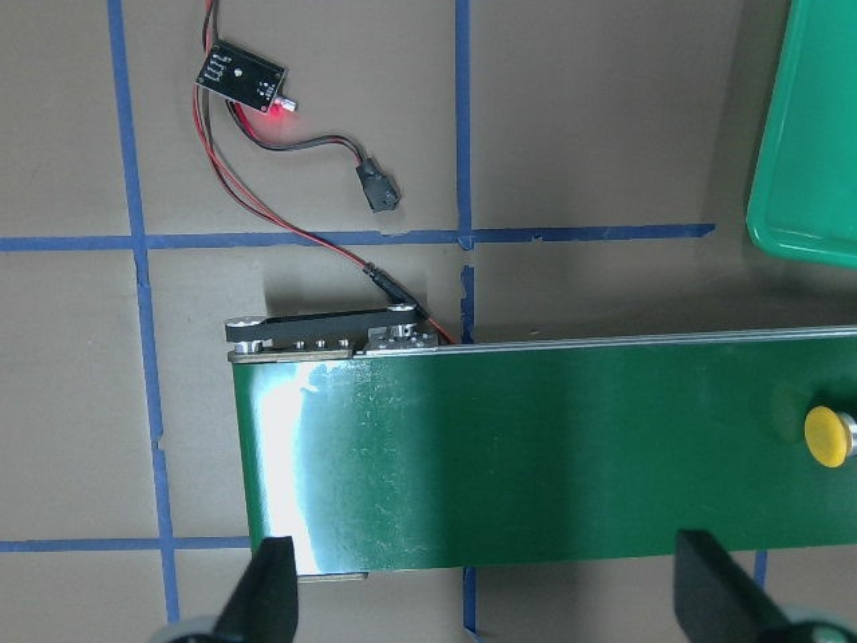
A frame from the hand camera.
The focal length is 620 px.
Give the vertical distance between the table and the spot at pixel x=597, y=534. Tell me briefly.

It's 75 mm up.

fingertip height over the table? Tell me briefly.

I'd estimate 314 mm.

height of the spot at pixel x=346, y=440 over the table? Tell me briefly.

Its height is 74 mm.

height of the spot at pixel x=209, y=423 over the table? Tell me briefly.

Its height is 0 mm.

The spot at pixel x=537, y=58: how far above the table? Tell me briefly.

It's 0 mm up.

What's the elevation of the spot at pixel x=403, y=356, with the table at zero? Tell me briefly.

It's 73 mm up.

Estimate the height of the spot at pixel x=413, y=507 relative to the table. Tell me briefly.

It's 74 mm up.

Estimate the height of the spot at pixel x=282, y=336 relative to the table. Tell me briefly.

It's 64 mm up.

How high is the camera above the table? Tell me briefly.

The camera is at 462 mm.

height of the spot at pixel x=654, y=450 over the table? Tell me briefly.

Its height is 74 mm.

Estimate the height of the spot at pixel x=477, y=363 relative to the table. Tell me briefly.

It's 74 mm up.

